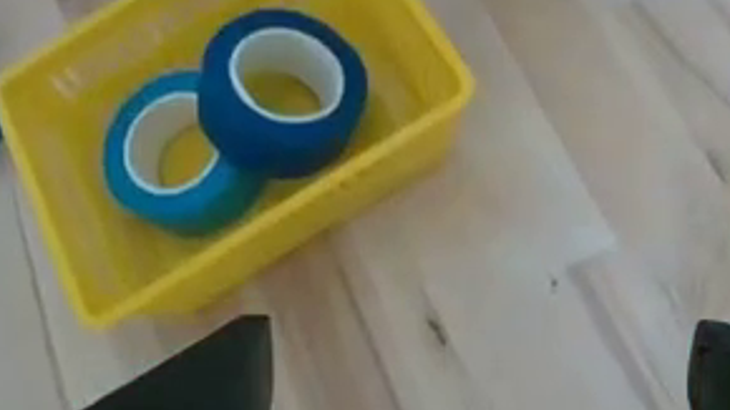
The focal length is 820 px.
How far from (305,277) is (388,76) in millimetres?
87

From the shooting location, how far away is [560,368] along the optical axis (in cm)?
28.3

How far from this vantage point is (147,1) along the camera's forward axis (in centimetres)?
31.3

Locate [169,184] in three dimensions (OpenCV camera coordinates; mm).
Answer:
(-78, -8, 333)

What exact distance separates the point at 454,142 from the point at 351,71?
47mm

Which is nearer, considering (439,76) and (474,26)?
(439,76)

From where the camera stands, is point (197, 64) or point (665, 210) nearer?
point (665, 210)

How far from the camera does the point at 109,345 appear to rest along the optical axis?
33.2 cm

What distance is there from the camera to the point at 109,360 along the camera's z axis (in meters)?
0.33

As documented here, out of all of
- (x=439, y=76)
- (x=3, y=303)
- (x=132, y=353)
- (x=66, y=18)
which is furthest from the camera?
(x=66, y=18)

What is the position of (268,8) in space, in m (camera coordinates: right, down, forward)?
(-0.039, -0.080, 0.336)

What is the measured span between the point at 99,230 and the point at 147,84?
0.06 meters

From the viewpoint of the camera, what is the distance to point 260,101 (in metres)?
0.32

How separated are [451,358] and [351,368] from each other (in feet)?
0.12

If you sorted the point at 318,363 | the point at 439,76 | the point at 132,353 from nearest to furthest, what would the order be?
the point at 439,76, the point at 318,363, the point at 132,353

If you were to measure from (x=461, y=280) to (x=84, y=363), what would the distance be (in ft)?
0.51

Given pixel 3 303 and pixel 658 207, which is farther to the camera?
pixel 3 303

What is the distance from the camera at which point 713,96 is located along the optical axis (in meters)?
0.30

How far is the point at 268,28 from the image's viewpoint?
30.9 cm

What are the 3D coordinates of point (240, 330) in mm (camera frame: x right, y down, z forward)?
(-15, 16, 102)

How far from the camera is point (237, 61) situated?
303 mm

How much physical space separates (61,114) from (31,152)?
3.0 cm

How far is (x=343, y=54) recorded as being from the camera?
0.31 metres
